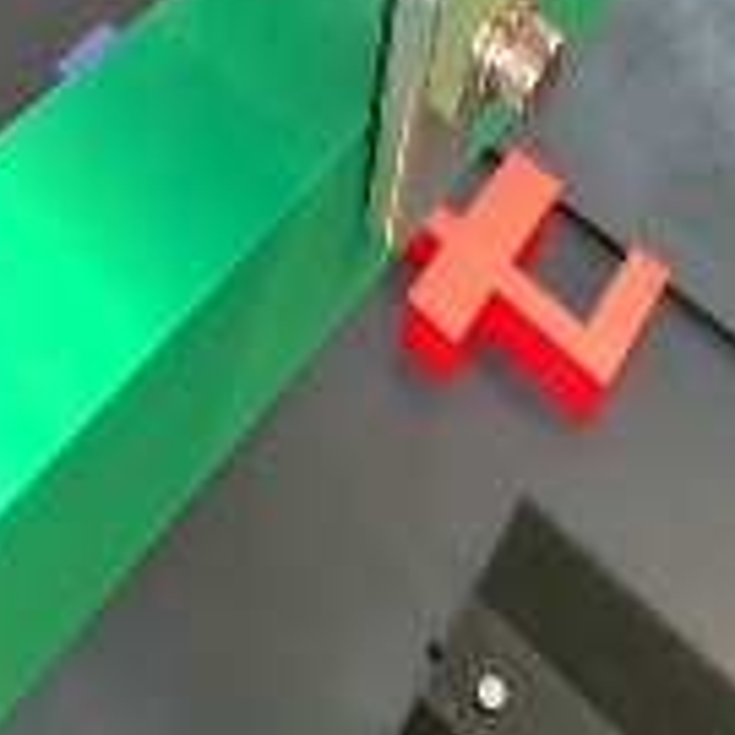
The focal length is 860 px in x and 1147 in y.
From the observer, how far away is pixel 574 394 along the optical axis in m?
0.434

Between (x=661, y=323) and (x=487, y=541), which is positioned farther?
(x=661, y=323)

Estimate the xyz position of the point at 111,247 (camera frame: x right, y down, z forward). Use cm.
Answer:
(-4.0, -1.4, 12.9)

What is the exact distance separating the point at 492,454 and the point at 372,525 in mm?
67

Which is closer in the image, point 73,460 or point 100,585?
point 73,460

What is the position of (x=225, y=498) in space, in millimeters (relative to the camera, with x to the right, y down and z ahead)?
(-66, 46, 399)

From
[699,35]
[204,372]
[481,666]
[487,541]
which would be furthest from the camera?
[699,35]

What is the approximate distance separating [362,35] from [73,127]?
54 millimetres

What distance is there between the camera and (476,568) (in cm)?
40.4

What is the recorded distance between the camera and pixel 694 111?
45.7 cm

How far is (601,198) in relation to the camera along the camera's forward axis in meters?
0.483

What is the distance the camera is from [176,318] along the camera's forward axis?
0.411ft

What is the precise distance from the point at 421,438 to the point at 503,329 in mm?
61

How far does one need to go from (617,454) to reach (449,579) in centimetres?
10.1

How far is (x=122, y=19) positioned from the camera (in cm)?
47.8

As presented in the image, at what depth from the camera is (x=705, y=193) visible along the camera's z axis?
46.1 cm

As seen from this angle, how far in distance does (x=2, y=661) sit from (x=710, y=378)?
40.7 centimetres

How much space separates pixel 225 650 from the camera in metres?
0.372

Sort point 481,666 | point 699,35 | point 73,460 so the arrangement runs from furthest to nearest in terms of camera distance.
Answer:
point 699,35 → point 481,666 → point 73,460

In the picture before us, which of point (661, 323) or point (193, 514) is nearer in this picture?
point (193, 514)

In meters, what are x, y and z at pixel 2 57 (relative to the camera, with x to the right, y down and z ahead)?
(-0.193, -0.123, 0.426)

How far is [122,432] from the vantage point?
0.413 ft
